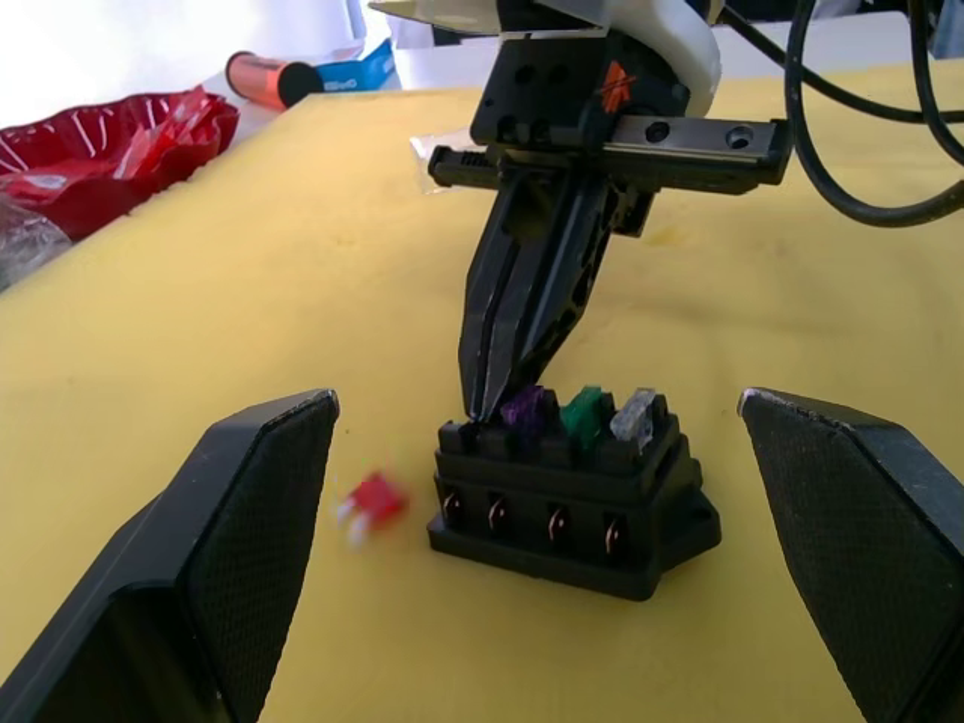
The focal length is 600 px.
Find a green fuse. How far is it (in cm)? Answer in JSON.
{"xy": [580, 414], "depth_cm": 15.6}
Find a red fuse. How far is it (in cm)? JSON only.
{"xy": [377, 500], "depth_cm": 18.3}
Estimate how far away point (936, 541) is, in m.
0.060
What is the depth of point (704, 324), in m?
0.225
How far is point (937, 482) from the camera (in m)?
0.066
